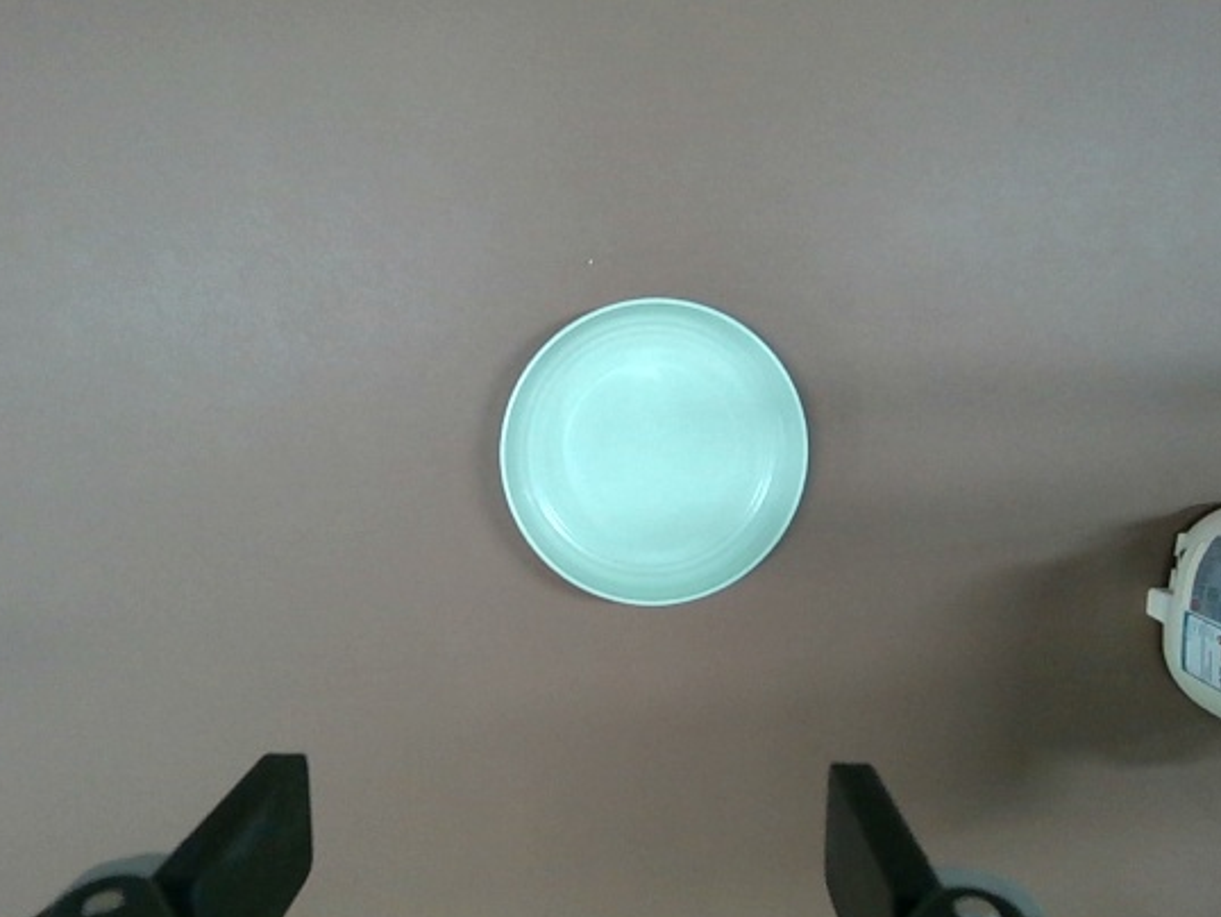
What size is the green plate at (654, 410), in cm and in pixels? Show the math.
Physical span ≈ 18.7 cm
Edge pixels: (654, 300), (654, 604)
Span in pixels = 604 - 300 = 304 px
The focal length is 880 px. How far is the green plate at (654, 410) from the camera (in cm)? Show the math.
Depth = focal length × physical span / span in pixels = 880 × 18.7 / 304 = 54.1 cm
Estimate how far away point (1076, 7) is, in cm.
50.8
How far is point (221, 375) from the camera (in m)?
0.54
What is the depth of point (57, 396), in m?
0.54
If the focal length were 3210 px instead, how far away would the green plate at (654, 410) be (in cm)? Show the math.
Depth = focal length × physical span / span in pixels = 3210 × 18.7 / 304 = 197.5 cm
